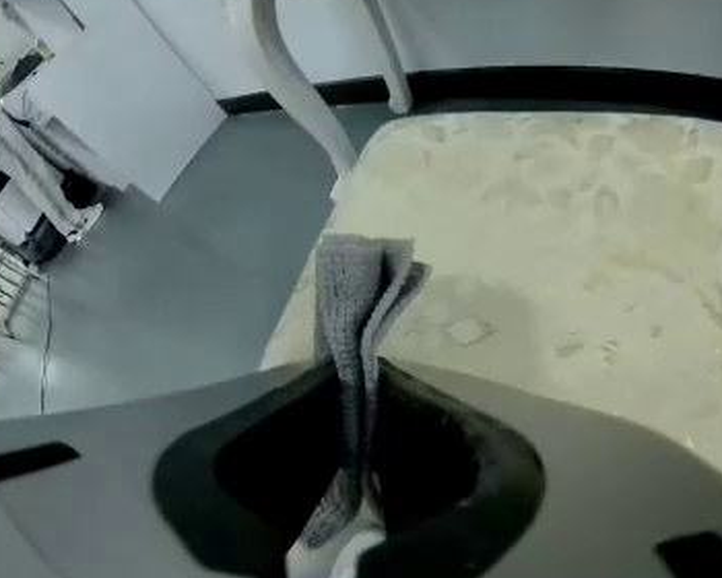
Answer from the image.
1. As seen in the photo, which lies farther from the camera: the seat @ (638, 273) or the folded grey cloth @ (359, 314)?
the seat
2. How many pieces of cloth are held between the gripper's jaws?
One piece of cloth.
3. Compute the depth of the point at (491, 345) in camera coordinates.
about 0.139 m
4. I want to know how far the point at (209, 217) is from the camera.
about 1.073 m
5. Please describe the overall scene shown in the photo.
A gripper with dark-edged jaws holds a folded grey cloth above a cream, patterned cushioned surface with pale curved supports beside it. The floor is grey, and a dark strip runs along the base of the wall behind. At the left, part of a person in light trousers and shoes can be seen near a white panel.
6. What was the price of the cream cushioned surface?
The photo cannot show its price.
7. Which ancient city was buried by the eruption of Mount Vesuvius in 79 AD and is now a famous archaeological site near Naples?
The ancient city was Pompeii.
